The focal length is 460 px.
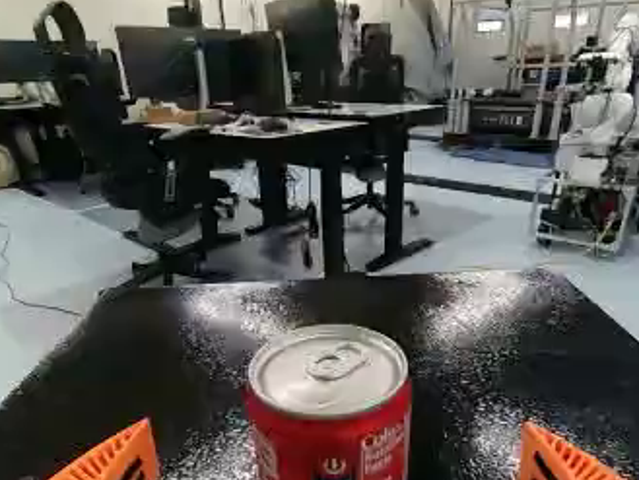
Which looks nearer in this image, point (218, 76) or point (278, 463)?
point (278, 463)

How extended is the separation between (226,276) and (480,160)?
3.760m

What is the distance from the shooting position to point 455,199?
13.320 ft

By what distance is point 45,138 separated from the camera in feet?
16.952

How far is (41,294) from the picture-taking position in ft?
8.230

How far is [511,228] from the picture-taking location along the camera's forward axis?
3.254 m

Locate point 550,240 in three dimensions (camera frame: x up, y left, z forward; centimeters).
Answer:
(-0.6, -139.3, 279.6)

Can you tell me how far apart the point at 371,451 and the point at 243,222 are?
11.394ft

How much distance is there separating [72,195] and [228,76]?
286.5 centimetres

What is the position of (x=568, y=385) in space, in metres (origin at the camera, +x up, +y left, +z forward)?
(-0.096, -0.167, 0.291)

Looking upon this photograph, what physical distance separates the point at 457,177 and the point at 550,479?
4.726 m

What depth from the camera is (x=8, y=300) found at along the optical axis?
8.050 feet

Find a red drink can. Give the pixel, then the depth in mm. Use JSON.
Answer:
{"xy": [331, 475], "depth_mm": 135}

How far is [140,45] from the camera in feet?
8.150

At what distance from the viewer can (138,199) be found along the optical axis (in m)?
2.038

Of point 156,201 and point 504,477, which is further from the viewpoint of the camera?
point 156,201

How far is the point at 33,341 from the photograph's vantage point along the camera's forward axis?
2026 mm

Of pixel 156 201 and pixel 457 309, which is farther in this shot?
pixel 156 201
